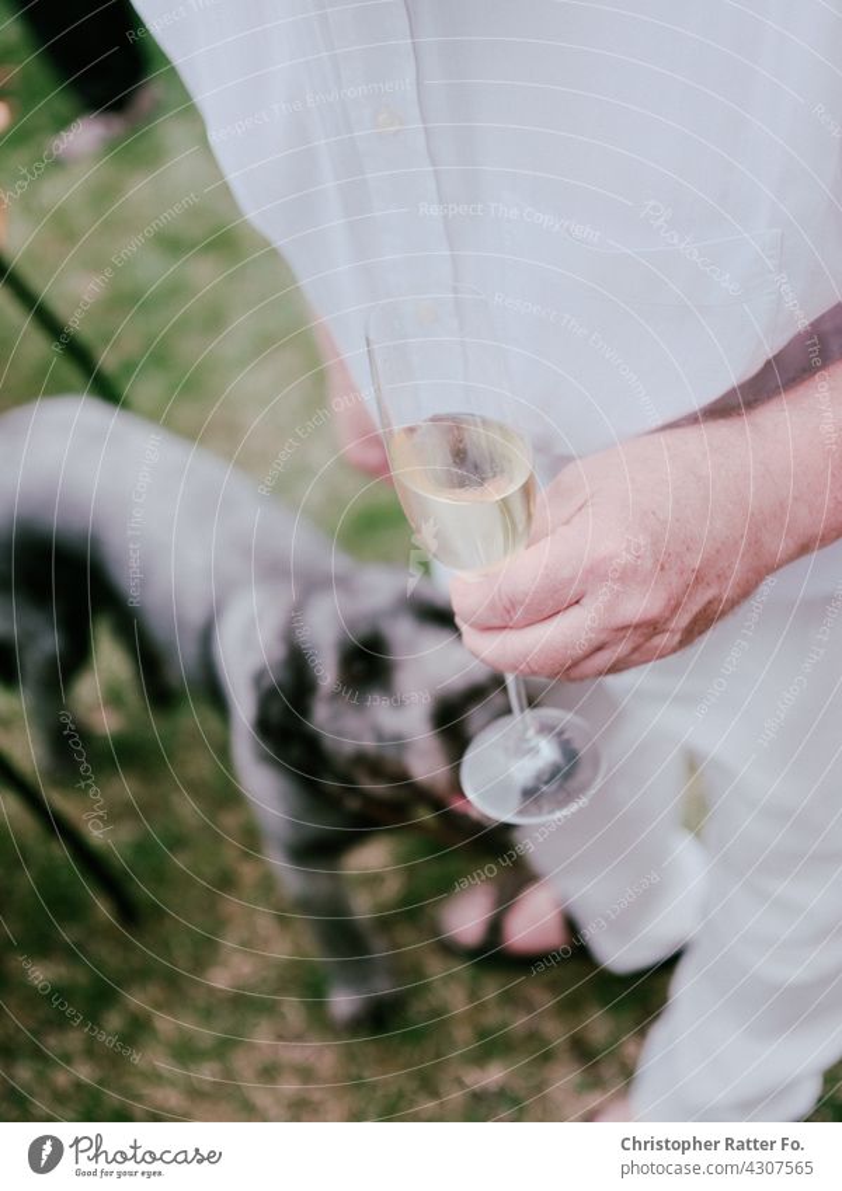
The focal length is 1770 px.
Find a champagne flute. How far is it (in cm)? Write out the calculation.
Pixel: (472, 523)
Edges: (421, 296), (543, 818)
Size in the image = √((543 − 421)² + (818 − 296)²) = 536 px
Actual size ≈ 19.5 cm
Depth = focal length × actual size / size in the image = 1770 × 19.5 / 536 = 64.4 cm
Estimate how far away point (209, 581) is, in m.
0.866
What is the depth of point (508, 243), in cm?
68.2
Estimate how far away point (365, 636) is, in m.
0.802
